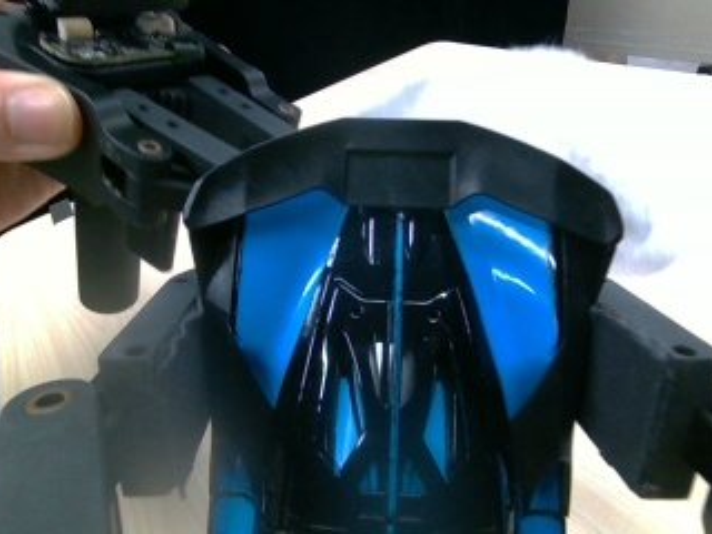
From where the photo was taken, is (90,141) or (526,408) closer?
(526,408)

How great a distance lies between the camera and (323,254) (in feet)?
0.236

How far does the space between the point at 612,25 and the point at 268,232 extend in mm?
1725

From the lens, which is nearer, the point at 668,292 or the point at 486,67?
the point at 668,292

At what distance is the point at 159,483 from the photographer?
66mm

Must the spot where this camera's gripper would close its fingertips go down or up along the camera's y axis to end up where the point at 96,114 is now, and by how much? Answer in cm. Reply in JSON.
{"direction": "up", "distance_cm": 4.2}

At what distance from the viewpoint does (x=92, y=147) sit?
0.377 ft

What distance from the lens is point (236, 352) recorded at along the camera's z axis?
0.073 metres

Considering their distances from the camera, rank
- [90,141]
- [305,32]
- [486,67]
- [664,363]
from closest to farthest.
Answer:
[664,363]
[90,141]
[486,67]
[305,32]

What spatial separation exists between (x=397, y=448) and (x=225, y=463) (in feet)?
0.088

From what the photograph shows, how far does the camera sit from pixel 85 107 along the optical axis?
0.366 feet

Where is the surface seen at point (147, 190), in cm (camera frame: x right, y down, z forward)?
(-4.9, -1.8, 11.2)

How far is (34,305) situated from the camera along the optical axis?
0.368m

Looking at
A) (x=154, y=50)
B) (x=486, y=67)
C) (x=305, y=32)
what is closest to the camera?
(x=154, y=50)

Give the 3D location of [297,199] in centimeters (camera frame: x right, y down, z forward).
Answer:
(-0.9, -1.0, 7.3)

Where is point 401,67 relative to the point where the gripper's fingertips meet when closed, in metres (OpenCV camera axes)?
(0.053, -0.260, 0.505)

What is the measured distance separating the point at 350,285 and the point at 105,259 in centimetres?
14.4

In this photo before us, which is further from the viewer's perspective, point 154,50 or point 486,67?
point 486,67

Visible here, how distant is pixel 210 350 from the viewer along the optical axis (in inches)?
2.97

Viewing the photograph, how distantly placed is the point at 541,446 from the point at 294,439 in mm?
37

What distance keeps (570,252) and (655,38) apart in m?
1.709

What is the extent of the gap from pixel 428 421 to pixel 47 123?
0.351 ft

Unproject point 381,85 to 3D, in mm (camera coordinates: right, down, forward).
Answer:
(30, -218, 580)

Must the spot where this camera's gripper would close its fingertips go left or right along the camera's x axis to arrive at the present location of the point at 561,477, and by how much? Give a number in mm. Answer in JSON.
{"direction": "right", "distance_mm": 27}

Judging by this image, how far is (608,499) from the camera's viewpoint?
185mm

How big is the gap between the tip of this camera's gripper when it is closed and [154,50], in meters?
0.096

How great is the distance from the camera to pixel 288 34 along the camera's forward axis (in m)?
1.051
